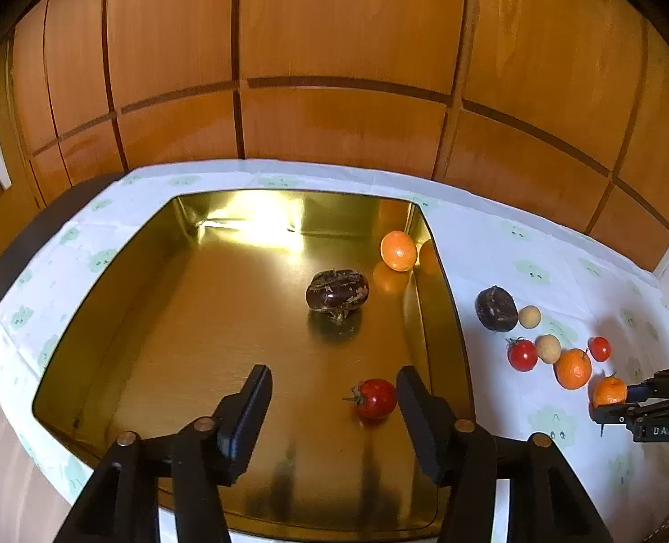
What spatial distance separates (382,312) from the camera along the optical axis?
0.230 metres

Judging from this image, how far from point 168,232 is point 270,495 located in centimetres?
28.0

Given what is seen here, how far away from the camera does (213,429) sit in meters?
0.068

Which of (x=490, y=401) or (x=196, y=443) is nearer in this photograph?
(x=196, y=443)

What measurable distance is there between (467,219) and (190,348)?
385 mm

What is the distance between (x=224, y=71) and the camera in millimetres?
390

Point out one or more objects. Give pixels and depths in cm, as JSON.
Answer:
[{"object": "gold tray", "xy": [155, 272], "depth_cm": 25.2}, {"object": "red tomato", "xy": [375, 399], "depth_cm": 14.9}, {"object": "orange", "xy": [398, 250], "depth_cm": 25.0}, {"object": "dark mottled fruit", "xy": [338, 290], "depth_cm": 19.2}]

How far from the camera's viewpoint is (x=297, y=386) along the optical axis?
0.584 ft

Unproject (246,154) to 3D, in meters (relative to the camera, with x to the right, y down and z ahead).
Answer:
(-0.177, -0.242, 0.507)

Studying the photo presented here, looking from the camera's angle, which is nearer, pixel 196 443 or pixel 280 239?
pixel 196 443

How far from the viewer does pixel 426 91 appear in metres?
0.371

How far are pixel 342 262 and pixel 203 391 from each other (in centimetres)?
17.4

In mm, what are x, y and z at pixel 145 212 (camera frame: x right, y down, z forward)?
(-294, -100, 353)

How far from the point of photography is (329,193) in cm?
27.6

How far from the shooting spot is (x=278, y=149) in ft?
1.618

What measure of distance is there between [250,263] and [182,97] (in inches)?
18.07

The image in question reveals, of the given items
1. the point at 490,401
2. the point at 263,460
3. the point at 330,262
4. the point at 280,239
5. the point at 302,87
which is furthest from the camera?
the point at 302,87

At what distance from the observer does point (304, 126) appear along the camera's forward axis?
45.4 cm
